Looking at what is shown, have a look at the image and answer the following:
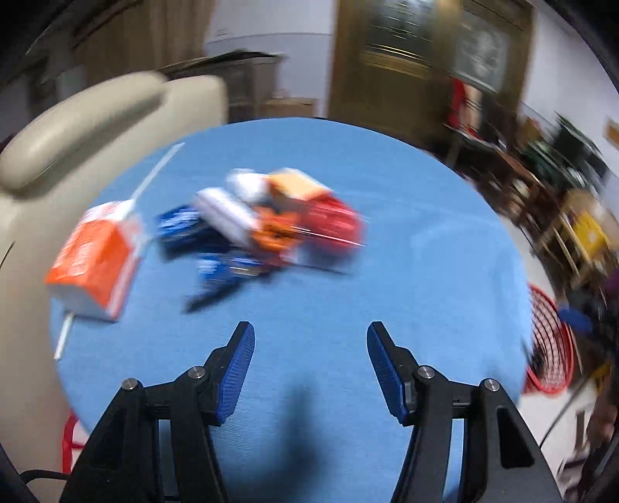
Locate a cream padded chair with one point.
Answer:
(89, 116)

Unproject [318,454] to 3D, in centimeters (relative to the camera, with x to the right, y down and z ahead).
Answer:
(0.8, 15.1, 14.5)

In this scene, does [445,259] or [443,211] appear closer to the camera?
[445,259]

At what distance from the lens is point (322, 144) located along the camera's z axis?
0.51m

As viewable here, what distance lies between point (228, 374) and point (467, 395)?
8.7 centimetres

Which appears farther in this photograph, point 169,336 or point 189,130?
point 189,130

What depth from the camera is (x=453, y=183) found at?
0.45 metres

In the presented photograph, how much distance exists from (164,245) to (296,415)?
265 millimetres

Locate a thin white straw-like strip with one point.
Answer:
(64,334)

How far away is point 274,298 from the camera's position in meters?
0.24

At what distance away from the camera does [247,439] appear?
0.492 ft

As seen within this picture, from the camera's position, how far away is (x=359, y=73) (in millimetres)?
1776

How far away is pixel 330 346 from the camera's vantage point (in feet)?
0.69

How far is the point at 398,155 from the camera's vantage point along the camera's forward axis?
20.21 inches

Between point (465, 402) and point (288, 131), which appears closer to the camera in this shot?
point (465, 402)

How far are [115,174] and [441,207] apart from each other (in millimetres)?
725

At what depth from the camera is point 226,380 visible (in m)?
0.07

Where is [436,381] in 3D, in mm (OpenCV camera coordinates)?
(43, 39, 65)

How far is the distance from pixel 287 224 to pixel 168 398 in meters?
0.19
